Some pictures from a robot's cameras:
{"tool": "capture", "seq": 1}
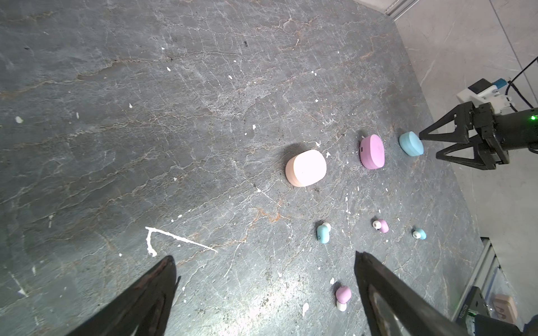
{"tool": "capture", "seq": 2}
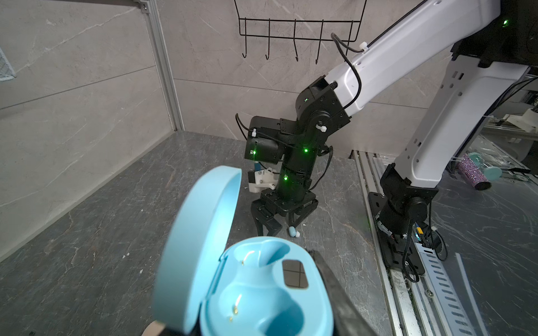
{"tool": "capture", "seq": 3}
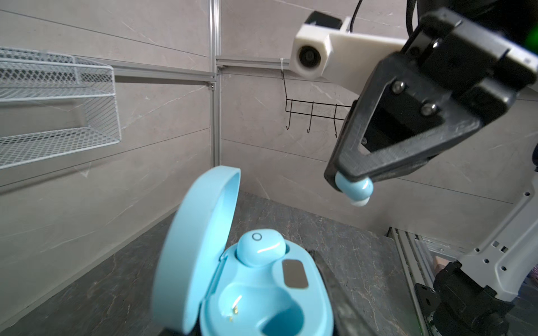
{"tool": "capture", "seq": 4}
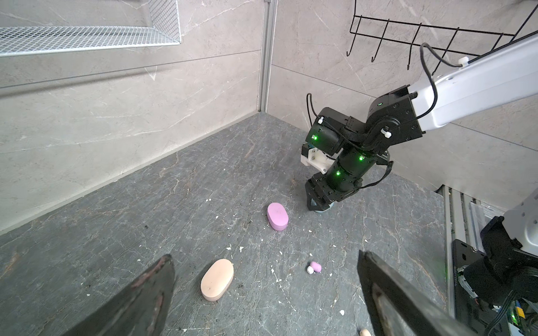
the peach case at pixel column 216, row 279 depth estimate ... 310 mm
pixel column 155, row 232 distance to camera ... 384 mm
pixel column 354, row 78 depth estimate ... 631 mm
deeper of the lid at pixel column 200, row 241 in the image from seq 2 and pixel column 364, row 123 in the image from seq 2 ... pixel column 364, row 123 in the image from seq 2
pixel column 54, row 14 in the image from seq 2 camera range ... 401 mm
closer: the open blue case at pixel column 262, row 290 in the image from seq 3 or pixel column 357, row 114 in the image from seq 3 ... the open blue case at pixel column 262, row 290 in the image from seq 3
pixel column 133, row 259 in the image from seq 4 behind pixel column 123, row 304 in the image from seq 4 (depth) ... 282 mm
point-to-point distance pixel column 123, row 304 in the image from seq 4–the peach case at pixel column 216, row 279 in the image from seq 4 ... 290 mm
